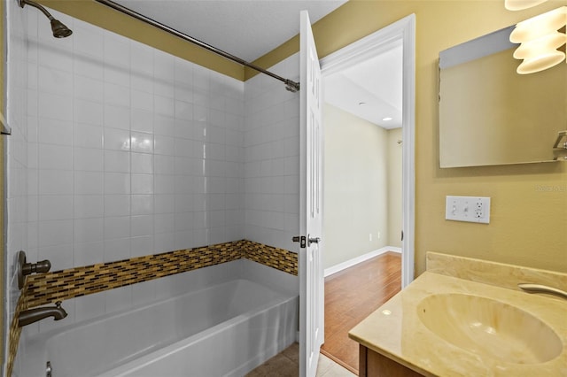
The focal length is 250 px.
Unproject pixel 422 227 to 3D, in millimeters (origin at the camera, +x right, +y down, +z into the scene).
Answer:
(715, 203, 1294)

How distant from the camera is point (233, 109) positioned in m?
2.48

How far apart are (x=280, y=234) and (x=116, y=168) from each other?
134cm

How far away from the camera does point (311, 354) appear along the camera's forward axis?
1.52 m

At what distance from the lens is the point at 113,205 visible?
1769 millimetres

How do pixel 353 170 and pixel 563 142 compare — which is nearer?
pixel 563 142

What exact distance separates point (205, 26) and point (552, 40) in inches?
80.3

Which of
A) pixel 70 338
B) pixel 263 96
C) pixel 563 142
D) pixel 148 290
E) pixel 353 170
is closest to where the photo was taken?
pixel 563 142

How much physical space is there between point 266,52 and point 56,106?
1.66 metres

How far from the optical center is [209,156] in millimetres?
2293

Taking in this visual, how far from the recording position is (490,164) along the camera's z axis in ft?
3.53

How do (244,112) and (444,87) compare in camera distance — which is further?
(244,112)

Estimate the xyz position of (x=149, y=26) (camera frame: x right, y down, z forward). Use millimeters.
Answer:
(-1041, -1254, 1946)

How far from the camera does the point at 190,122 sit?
2.16 m

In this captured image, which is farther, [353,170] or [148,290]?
[353,170]

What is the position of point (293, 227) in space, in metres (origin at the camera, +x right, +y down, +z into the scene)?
(0.09, 0.33, 2.10)

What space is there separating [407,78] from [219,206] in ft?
5.91

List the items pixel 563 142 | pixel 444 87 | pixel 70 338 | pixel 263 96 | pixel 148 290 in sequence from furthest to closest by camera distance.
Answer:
pixel 263 96
pixel 148 290
pixel 70 338
pixel 444 87
pixel 563 142

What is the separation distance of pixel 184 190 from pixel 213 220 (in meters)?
0.39

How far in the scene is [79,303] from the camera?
5.32 ft

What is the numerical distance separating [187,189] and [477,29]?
2.11 m

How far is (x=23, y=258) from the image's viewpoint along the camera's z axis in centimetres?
113

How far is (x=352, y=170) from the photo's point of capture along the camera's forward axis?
411 cm
